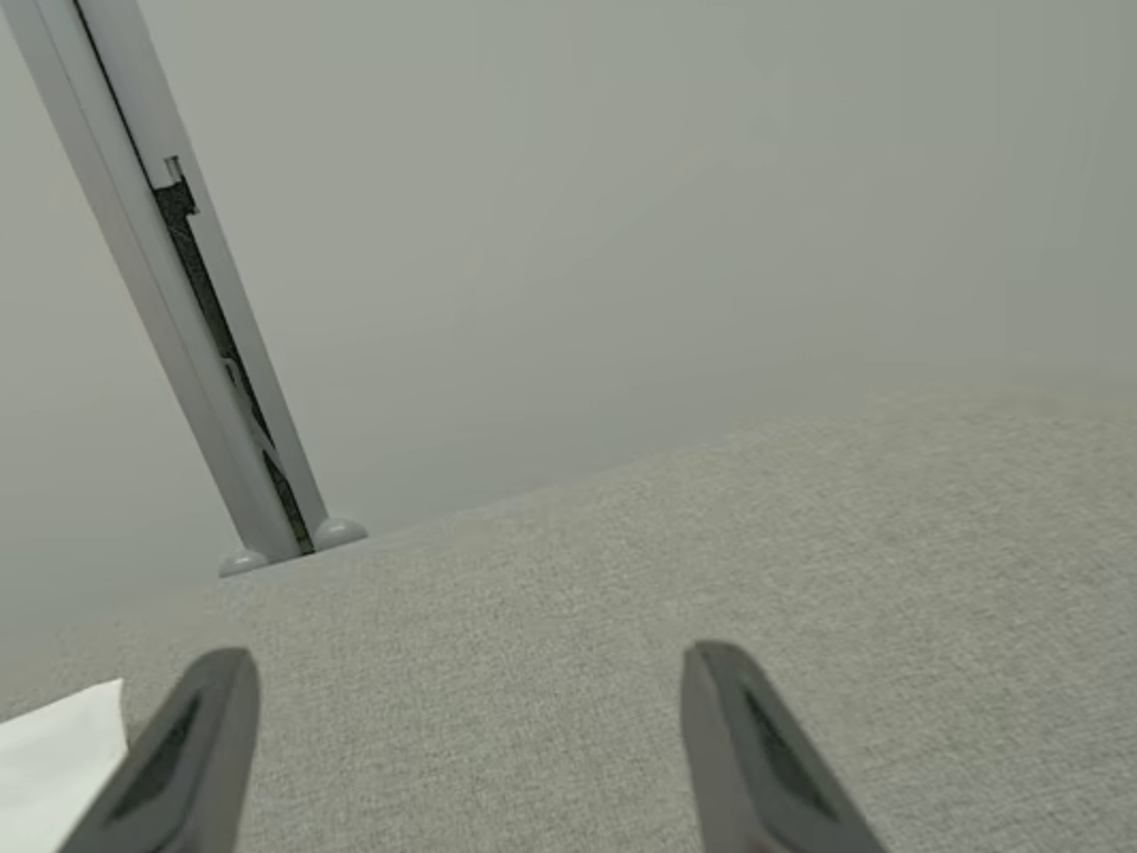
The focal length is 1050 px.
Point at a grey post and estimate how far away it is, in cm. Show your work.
Position in the image: (114, 158)
Opposite edges: (71, 158), (177, 115)
Size in pixels = sqrt((177 - 71)^2 + (158 - 115)^2) = 114 px
Real size ≈ 6.8 cm
Distance from the camera = focal length * real size / size in pixels = 1050 * 6.8 / 114 = 62.6 cm
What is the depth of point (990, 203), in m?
0.680
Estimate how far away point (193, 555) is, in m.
0.761
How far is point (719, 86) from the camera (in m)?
0.634
